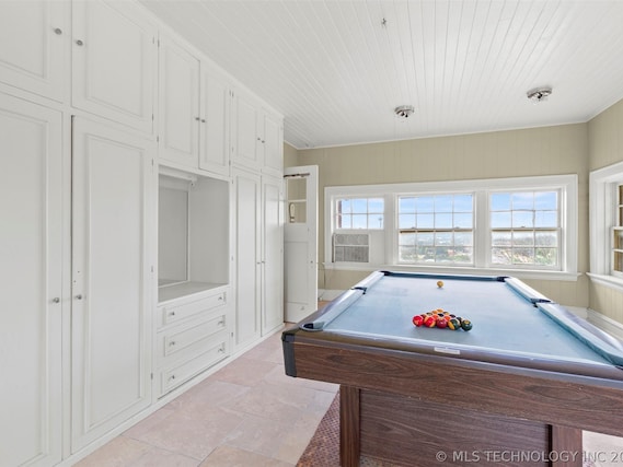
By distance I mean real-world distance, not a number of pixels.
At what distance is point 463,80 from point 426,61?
612 millimetres

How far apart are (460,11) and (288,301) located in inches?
131

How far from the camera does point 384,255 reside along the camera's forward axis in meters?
5.25

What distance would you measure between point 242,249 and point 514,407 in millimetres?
2531

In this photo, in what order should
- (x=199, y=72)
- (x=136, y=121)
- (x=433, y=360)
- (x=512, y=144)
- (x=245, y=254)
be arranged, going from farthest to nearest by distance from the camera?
1. (x=512, y=144)
2. (x=245, y=254)
3. (x=199, y=72)
4. (x=136, y=121)
5. (x=433, y=360)

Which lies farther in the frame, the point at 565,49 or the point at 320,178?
the point at 320,178

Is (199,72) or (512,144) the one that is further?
(512,144)

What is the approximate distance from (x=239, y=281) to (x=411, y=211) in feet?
10.3

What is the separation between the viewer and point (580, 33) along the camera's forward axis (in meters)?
2.45

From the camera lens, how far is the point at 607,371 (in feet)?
3.57

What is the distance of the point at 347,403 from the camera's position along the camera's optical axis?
5.19ft

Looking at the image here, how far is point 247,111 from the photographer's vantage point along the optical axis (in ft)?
10.8

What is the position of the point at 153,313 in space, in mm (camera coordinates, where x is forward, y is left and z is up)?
(2153, 1070, -541)

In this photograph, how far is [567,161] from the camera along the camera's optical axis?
4.43 meters

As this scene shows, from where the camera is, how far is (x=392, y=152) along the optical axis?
5183 mm

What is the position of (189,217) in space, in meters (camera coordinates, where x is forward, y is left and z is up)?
(3.09, 1.18, 0.16)

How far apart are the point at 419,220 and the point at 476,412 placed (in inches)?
154

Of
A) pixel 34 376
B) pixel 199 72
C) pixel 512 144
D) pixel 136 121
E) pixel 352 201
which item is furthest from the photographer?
pixel 352 201

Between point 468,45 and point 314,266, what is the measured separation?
2.61 metres

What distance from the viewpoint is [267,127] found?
3707mm

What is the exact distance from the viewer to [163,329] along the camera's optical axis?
2.24 meters

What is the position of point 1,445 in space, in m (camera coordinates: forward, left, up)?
(1.36, 1.35, -0.93)

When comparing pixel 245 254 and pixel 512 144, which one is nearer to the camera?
pixel 245 254
